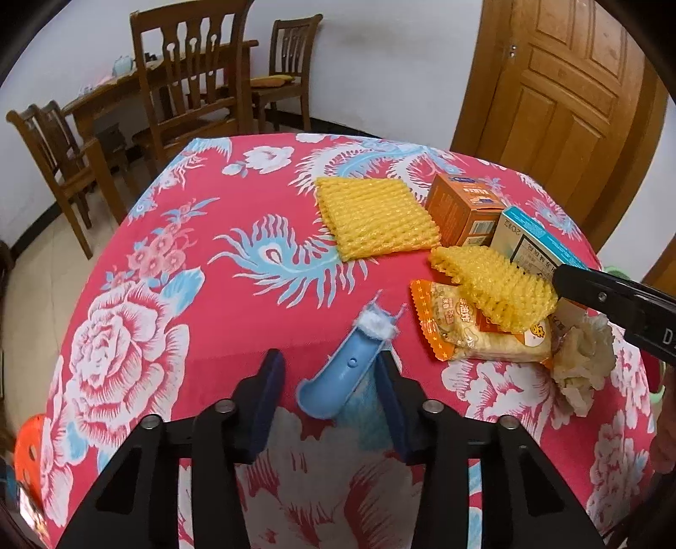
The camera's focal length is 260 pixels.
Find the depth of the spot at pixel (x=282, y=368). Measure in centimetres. 11.7 centimetres.
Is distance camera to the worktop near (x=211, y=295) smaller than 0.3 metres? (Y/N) Y.
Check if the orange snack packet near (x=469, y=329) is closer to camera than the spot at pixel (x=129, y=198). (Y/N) Y.
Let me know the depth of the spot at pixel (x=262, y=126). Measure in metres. 1.251 metres.
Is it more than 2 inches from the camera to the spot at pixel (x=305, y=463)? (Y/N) Y.
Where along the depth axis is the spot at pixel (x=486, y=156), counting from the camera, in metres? 1.205 metres.
